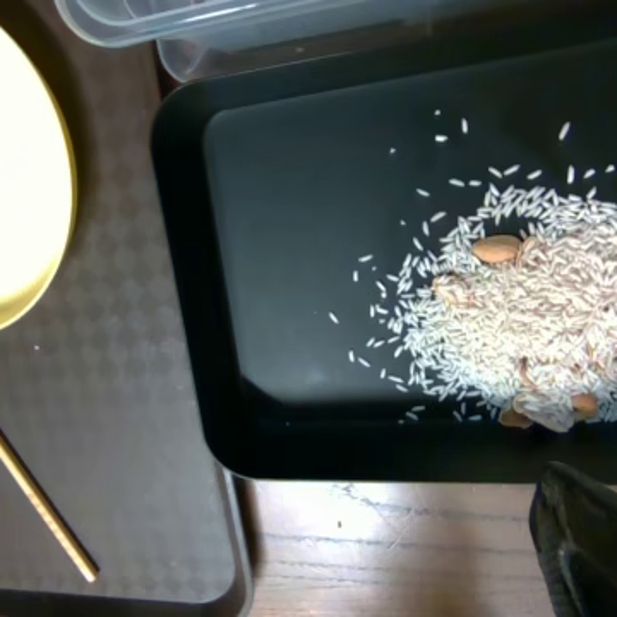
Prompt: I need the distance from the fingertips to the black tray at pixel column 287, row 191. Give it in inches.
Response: about 7.8 inches

